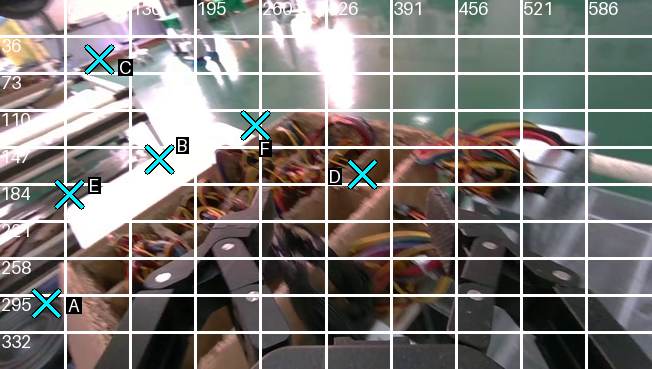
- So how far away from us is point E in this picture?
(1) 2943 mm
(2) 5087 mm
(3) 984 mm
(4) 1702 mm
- 4
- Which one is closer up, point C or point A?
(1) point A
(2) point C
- 1
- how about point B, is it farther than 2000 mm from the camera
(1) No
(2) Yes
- 1
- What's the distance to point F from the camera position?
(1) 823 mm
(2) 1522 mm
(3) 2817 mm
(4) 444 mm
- 3
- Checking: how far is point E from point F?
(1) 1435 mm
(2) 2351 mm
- 1
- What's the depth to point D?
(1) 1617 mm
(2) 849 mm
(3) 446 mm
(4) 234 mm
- 3
